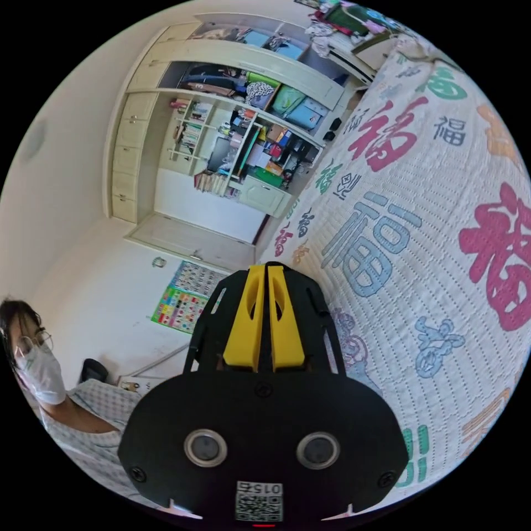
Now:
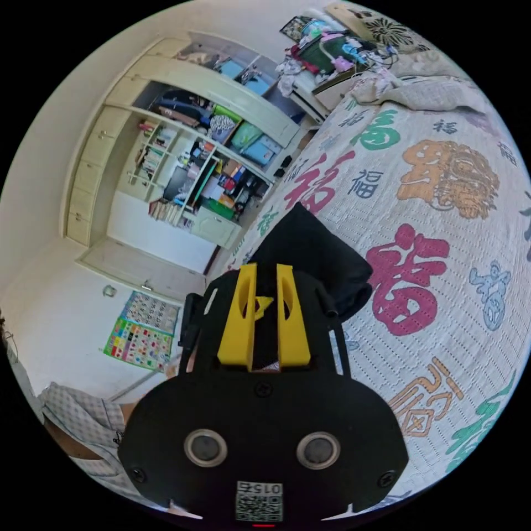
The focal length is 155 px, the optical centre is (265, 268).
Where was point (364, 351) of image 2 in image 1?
[469, 350]
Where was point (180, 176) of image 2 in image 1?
[222, 146]
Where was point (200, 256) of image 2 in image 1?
[249, 225]
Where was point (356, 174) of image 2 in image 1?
[436, 120]
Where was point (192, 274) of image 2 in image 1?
[241, 244]
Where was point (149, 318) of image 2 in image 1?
[197, 286]
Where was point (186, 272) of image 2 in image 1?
[235, 242]
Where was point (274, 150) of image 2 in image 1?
[320, 112]
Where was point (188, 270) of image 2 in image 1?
[237, 240]
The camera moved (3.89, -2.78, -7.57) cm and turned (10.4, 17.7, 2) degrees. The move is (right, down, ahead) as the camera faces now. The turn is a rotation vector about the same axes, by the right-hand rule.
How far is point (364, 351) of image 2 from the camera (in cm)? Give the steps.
Same point in image 1: (469, 350)
Lens distortion: too large to triangulate
Depth ≈ 16.1 cm
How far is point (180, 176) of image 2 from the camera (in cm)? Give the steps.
Same point in image 1: (222, 146)
Lens distortion: too large to triangulate
Depth ≈ 190.7 cm
